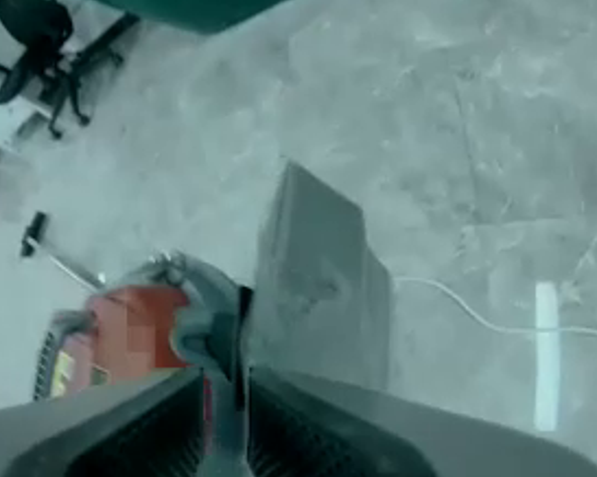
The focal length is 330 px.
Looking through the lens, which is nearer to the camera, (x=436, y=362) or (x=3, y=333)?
(x=436, y=362)

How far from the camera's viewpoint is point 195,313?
271 mm

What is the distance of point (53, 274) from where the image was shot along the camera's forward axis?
1.171 meters

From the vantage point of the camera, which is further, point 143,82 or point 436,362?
point 143,82

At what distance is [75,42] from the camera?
1.635 m

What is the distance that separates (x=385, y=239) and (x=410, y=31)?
1.666 feet

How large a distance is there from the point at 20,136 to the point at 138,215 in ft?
8.072

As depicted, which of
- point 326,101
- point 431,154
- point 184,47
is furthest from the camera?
point 184,47

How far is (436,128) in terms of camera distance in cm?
62.9

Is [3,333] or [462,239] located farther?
[3,333]

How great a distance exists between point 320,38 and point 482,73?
44.4cm

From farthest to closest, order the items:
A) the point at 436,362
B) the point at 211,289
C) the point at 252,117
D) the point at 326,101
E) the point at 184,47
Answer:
the point at 184,47
the point at 252,117
the point at 326,101
the point at 436,362
the point at 211,289

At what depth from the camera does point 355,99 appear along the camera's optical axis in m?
0.733

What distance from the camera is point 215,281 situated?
0.346 meters

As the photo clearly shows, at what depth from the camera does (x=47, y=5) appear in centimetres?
115.9

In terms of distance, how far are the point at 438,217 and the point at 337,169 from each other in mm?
230

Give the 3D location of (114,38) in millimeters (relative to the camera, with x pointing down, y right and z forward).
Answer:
(-1291, -1129, 1673)

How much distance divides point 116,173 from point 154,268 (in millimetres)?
989

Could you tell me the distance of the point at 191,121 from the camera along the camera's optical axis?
99.6 cm

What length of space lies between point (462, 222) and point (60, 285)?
4.501ft

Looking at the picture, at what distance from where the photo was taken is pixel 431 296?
556mm

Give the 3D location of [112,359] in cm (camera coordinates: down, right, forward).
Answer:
(10.2, -14.6, 23.4)

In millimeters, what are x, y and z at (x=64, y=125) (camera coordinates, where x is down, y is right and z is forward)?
(-693, -1420, 1634)
